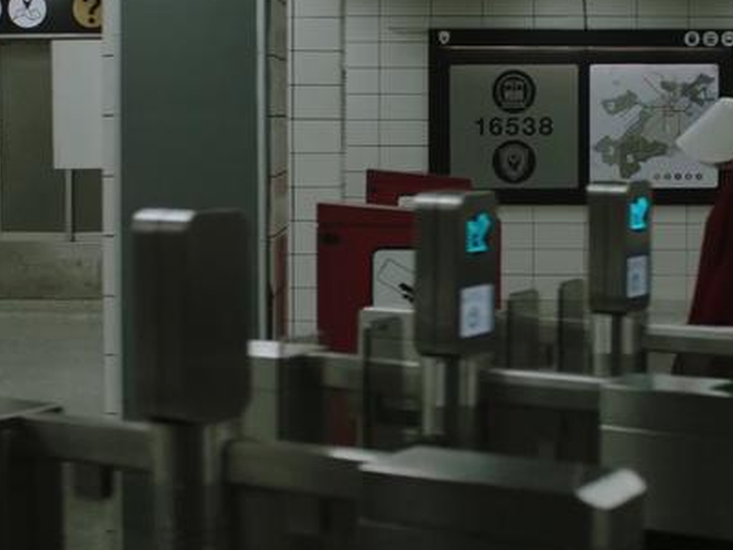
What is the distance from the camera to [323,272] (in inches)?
191

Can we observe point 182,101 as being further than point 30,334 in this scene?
No

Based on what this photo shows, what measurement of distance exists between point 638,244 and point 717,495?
61 cm

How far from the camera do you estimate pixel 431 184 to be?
20.6 feet

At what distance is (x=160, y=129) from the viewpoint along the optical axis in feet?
14.1

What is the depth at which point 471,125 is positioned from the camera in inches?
413

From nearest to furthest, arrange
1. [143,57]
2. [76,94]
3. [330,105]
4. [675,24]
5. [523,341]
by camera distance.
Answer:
1. [523,341]
2. [143,57]
3. [76,94]
4. [330,105]
5. [675,24]

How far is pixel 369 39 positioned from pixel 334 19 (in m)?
2.36

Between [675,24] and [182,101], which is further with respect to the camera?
[675,24]

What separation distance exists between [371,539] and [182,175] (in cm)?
306

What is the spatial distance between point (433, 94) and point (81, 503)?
18.9ft

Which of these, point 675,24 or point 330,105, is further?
point 675,24

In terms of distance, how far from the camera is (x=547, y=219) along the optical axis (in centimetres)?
1052

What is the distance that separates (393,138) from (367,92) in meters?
0.41

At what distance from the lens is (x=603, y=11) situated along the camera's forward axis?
1045 centimetres

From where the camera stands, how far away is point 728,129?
453 centimetres

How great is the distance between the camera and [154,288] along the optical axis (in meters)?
1.29

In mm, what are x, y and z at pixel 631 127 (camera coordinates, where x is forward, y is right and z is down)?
(10419, 2038, -1135)

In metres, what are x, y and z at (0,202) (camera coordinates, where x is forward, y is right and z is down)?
(10.43, -2.79, -0.55)

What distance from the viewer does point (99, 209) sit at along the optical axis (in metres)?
10.5

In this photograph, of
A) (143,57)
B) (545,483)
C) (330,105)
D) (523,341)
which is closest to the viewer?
(545,483)

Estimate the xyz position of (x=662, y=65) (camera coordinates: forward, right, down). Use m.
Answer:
(10.37, 2.27, -1.61)

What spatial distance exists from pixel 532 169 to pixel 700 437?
8290 millimetres
